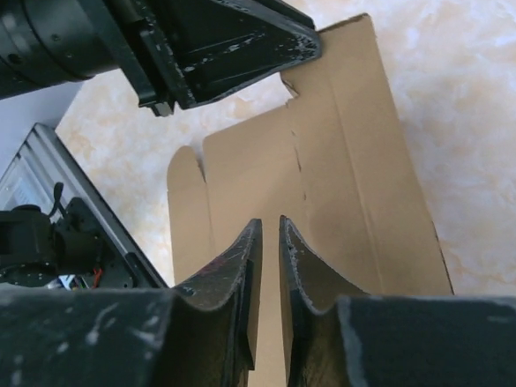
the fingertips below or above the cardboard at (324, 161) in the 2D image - Below.
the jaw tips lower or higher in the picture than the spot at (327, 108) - Lower.
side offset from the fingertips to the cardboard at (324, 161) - 28 mm right.
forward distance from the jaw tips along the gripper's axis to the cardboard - 47 mm.
